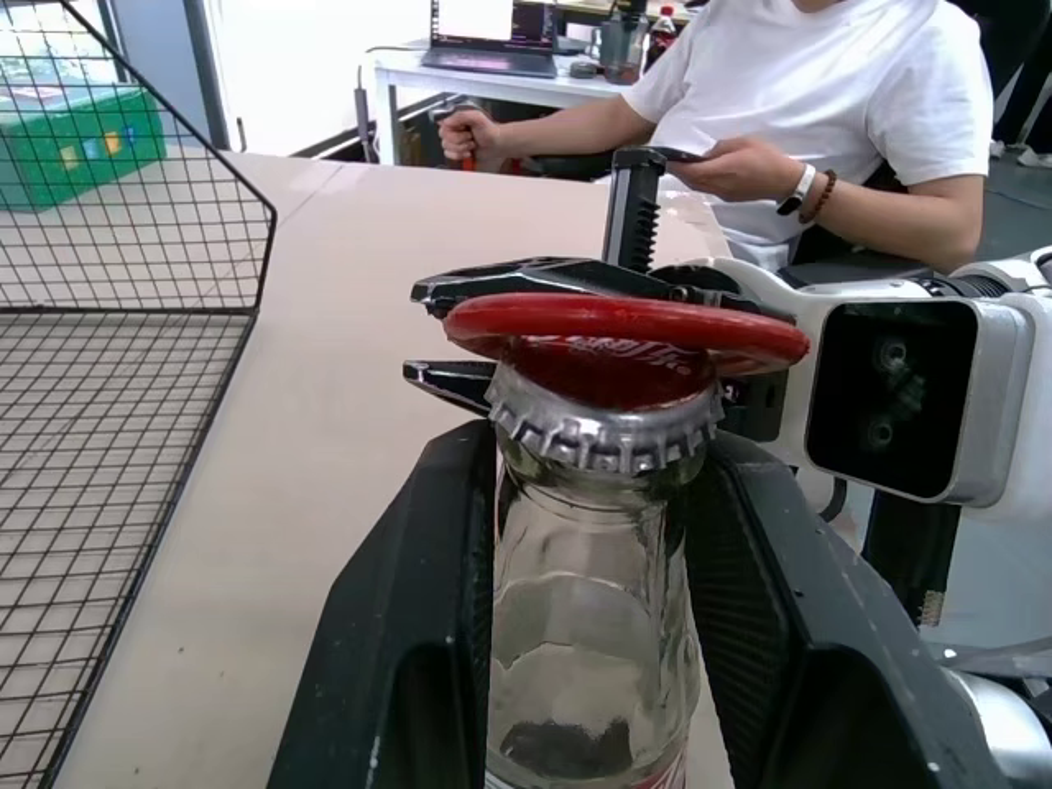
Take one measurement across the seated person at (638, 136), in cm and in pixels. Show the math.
Physical size ≈ 71.9 cm
Edges: (439, 136), (990, 136)
Size in pixels = 990 - 439 = 551 px
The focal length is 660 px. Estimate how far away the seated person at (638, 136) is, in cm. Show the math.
Depth = focal length * physical size / size in pixels = 660 * 71.9 / 551 = 86.1 cm
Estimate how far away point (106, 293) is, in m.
0.430
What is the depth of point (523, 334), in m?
0.073
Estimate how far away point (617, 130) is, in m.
1.038
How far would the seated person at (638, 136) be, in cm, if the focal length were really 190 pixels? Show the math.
Depth = focal length * physical size / size in pixels = 190 * 71.9 / 551 = 24.8 cm
